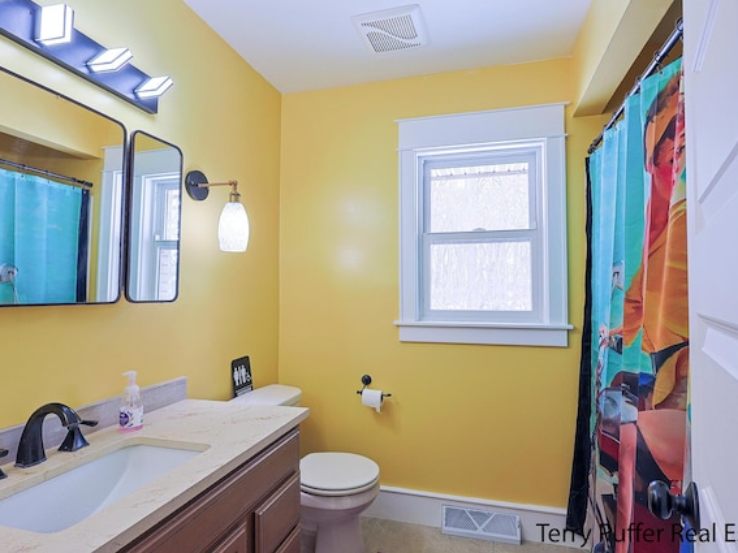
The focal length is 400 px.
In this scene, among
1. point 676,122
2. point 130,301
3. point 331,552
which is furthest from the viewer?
point 331,552

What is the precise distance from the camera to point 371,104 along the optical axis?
2305 millimetres

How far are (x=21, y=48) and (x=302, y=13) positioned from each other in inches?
41.8

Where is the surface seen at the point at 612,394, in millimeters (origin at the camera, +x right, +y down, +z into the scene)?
(899, 437, 1440)

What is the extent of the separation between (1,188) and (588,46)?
2.12 meters

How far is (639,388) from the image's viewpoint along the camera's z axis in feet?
3.75

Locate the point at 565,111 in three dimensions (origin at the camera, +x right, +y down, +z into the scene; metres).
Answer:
(1.01, -0.85, 2.02)

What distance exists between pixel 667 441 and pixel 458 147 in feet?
5.39

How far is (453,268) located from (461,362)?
0.52 meters

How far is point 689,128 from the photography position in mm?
668

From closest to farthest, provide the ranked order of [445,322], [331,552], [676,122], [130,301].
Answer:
[676,122] → [130,301] → [331,552] → [445,322]

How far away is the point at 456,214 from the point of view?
224cm

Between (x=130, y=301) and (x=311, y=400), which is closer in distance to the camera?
(x=130, y=301)

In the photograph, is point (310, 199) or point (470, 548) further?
point (310, 199)

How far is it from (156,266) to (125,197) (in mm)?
269

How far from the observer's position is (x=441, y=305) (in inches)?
88.3

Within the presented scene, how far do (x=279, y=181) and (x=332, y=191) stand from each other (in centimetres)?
35

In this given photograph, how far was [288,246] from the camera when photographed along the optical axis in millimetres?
2425

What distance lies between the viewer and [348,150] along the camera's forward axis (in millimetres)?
2335

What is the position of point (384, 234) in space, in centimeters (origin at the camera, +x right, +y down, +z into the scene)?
(9, -24, 226)

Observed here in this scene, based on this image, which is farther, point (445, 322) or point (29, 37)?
point (445, 322)

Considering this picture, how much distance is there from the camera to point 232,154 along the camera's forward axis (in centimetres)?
199

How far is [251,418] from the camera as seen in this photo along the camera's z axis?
1356mm
